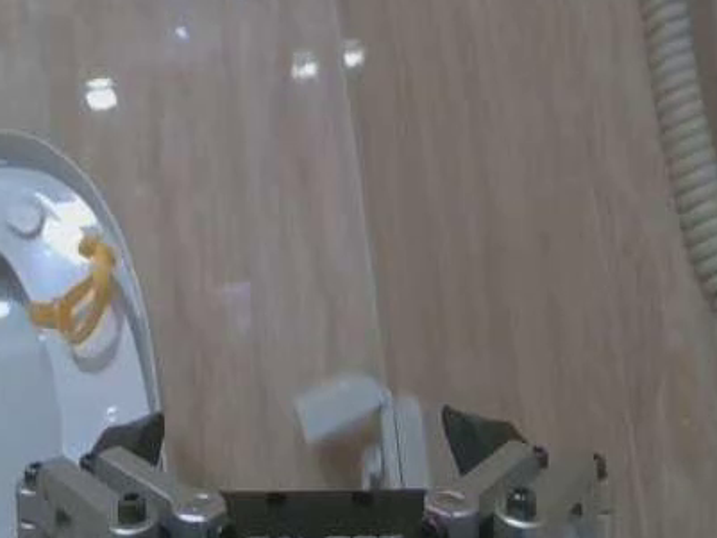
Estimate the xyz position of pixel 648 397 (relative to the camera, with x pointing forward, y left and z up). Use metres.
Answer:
(0.343, -0.158, -0.053)

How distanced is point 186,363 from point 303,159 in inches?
10.18

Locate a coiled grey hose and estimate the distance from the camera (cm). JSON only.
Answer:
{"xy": [682, 133], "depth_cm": 23.9}

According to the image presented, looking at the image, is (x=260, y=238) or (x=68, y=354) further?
(x=260, y=238)

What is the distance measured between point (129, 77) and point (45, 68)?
11.0 cm

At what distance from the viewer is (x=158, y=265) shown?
727 millimetres

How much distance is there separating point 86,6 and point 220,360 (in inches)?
16.41

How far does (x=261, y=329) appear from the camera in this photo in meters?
0.747

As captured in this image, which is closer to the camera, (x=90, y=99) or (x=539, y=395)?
(x=539, y=395)

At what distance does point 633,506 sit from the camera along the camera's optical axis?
367 millimetres

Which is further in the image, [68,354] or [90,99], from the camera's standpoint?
[90,99]

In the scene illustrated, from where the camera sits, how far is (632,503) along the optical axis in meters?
0.368

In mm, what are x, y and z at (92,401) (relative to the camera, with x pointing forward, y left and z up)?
(489, 235, -88)

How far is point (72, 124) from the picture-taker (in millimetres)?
741

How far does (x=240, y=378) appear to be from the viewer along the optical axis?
2.379ft

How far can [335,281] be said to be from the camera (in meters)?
0.774

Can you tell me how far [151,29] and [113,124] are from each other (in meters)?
0.115

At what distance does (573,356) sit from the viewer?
1.328 feet
